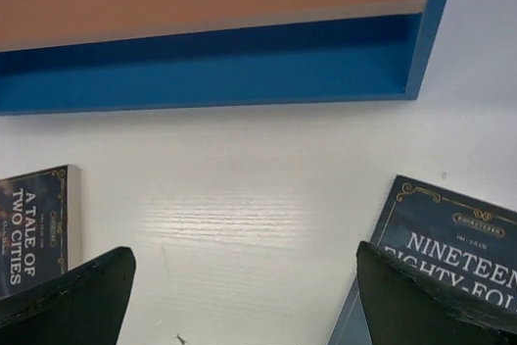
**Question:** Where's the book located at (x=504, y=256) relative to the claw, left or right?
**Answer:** right

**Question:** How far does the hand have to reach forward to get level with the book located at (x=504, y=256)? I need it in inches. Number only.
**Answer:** 3.0

